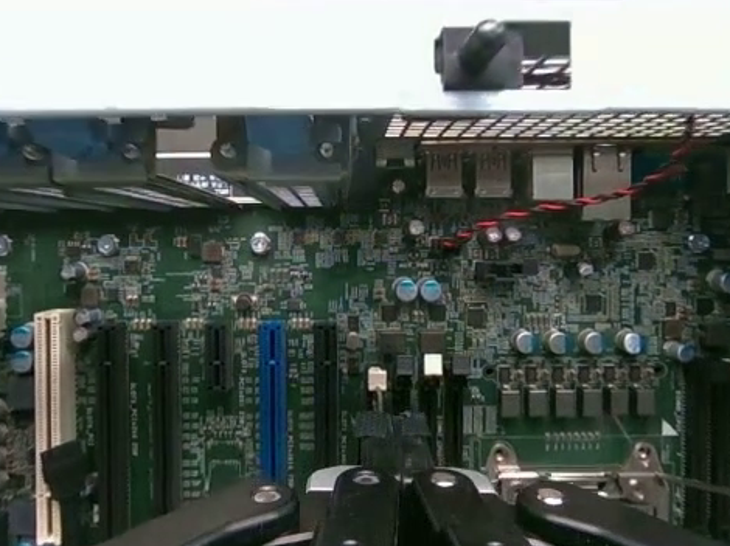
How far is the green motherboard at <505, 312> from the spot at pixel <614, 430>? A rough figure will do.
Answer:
63 millimetres.
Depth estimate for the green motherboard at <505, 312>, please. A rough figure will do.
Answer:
240 millimetres.
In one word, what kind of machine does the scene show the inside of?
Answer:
Computer
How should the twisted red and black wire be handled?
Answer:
Move it gently without pulling on it, so that its connection isn't strained or torn loose.
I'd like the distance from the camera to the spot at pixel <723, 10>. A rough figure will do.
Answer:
87 millimetres.
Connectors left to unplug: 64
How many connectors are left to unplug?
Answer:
There are 64 connectors left to unplug.
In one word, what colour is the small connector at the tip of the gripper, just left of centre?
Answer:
White
